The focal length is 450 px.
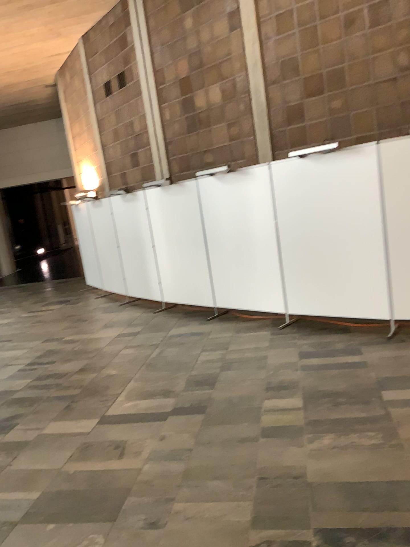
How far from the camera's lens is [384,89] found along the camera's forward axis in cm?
464

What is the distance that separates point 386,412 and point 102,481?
1.99 meters

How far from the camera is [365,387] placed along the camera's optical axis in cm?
364

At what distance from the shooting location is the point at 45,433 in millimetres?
3666

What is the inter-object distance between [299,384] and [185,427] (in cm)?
106

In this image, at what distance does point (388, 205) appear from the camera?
450 centimetres

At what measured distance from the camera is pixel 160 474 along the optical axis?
288cm

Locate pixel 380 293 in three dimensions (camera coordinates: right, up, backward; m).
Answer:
(1.85, -0.26, -4.76)

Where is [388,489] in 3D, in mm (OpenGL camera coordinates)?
(986, -1183, -2422)

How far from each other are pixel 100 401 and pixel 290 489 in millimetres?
2135

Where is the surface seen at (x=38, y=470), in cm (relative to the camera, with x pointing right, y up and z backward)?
(-115, -140, -314)

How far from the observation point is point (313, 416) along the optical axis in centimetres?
329

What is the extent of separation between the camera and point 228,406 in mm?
3670

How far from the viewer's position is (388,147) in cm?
442

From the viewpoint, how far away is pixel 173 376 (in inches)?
177

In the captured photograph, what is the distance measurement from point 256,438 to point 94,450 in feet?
3.85
